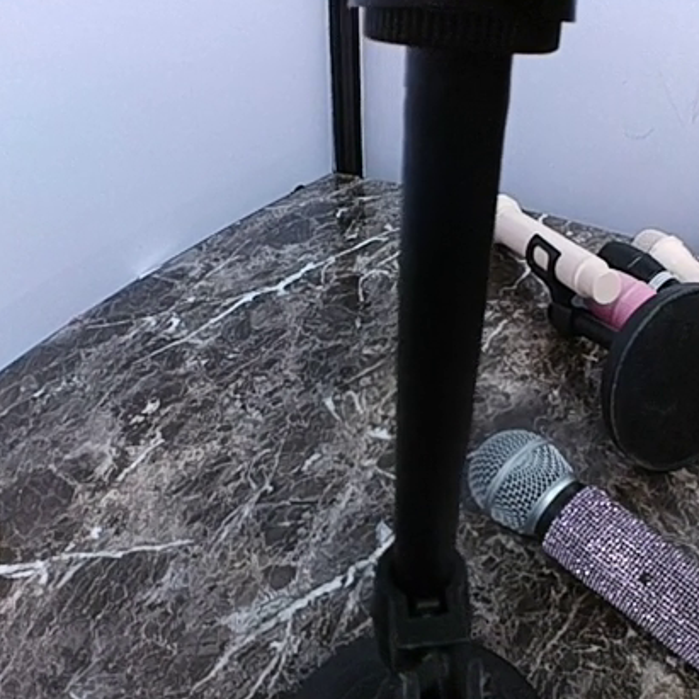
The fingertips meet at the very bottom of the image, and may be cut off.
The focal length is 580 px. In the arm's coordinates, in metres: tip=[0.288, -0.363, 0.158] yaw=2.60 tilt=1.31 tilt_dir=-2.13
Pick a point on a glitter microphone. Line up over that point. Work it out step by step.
Glitter microphone: pixel (522, 483)
Going straight down, the gripper lands: below the picture
Gap right in the picture: about 0.044 m
Gap up in the picture: about 0.147 m
Picture right, in the arm's axes = (cos(yaw), sin(yaw)) = (cos(2.60), sin(2.60)) = (-0.857, 0.516)
Picture up, in the arm's axes = (-sin(yaw), cos(yaw)) = (-0.516, -0.857)
Move = gap right * picture right + gap up * picture up = 0.044 * (-0.857, 0.516) + 0.147 * (-0.516, -0.857) = (-0.114, -0.103) m
Goal = tip + move = (0.288, -0.363) + (-0.114, -0.103) = (0.174, -0.466) m
Distance to move = sqrt((-0.114)^2 + (-0.103)^2) = 0.154 m
Lined up already (within 0.02 m)? 0.154 >= 0.02, so no
